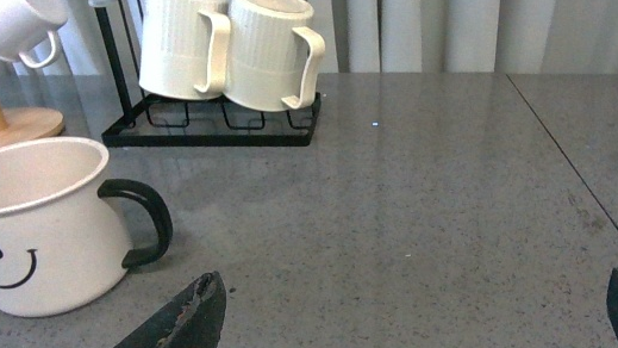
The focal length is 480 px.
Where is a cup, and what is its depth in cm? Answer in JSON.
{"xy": [57, 246], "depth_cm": 27.6}
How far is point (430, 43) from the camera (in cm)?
73.7
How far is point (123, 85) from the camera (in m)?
0.54
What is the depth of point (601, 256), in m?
0.35
